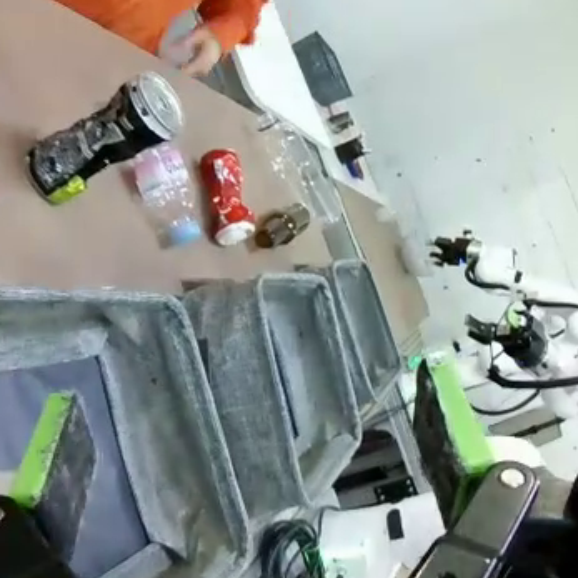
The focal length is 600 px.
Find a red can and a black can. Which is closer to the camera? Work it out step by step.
Red can: at (222, 169), depth ≈ 78.2 cm
Black can: at (140, 119), depth ≈ 42.7 cm
Comparison: 42.7 < 78.2
Closer to the camera: black can
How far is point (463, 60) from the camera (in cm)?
342.2
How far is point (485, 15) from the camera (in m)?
3.226
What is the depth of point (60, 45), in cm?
60.1
